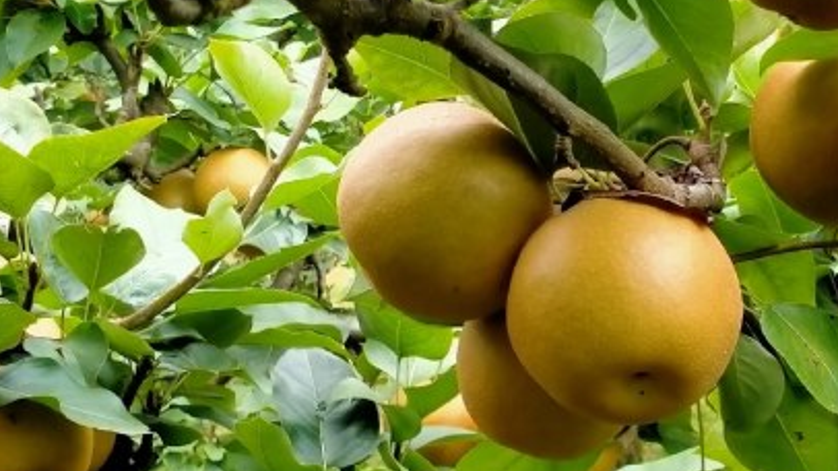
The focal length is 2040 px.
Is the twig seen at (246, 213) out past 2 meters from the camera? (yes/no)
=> no
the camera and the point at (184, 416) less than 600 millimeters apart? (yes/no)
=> no
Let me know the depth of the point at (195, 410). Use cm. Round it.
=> 131 centimeters
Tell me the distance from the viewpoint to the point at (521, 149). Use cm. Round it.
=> 72 centimeters
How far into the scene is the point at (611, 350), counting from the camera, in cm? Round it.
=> 66 centimeters
